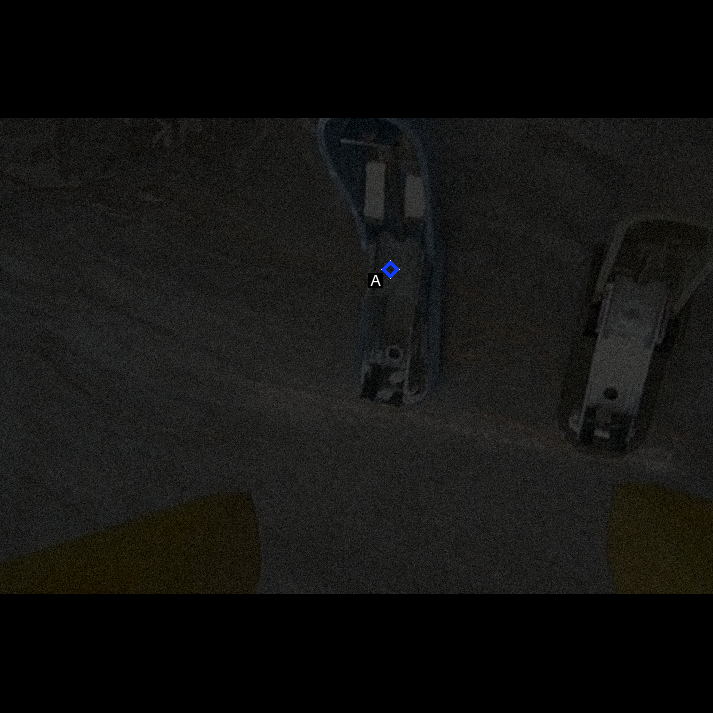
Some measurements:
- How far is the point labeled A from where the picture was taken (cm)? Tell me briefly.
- It's about 19.7 cm away.
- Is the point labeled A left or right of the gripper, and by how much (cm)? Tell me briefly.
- 1.1 cm to the left, more or less.
